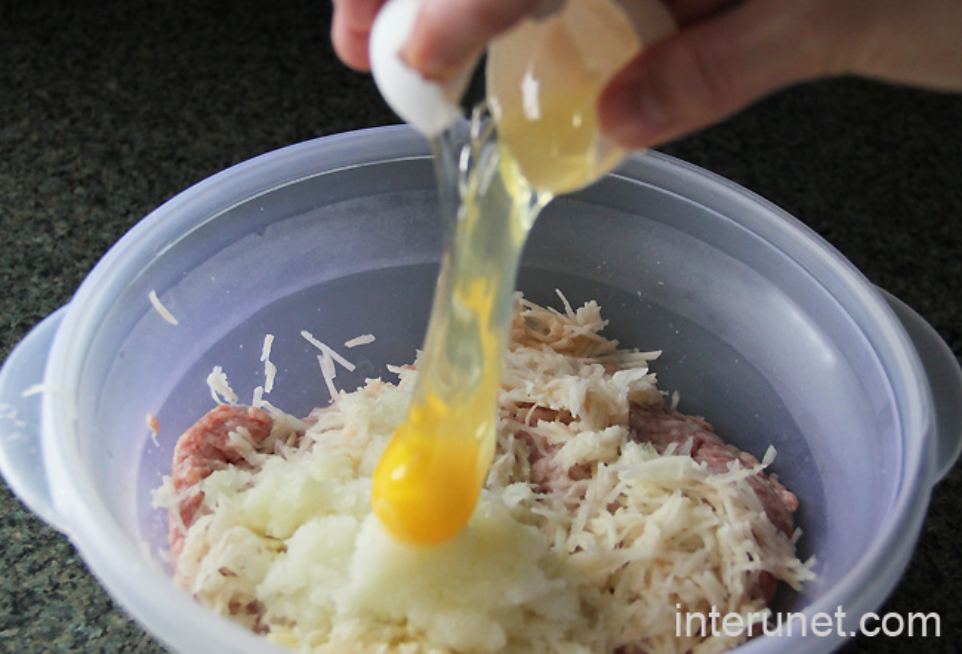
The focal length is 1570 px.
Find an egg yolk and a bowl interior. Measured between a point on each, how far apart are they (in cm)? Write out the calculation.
Egg yolk: pixel (446, 426), depth ≈ 38.2 cm
Bowl interior: pixel (582, 252), depth ≈ 47.7 cm
Difference in the image plane ≈ 6.1 cm
Depth difference = 47.7 - 38.2 = 9.5 cm
Total distance = √(difference in the image plane² + depth difference²) = √(6.1² + 9.5²) = 11.3 cm
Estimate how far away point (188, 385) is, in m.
0.44
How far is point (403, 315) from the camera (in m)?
0.48
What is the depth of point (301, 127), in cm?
57.1
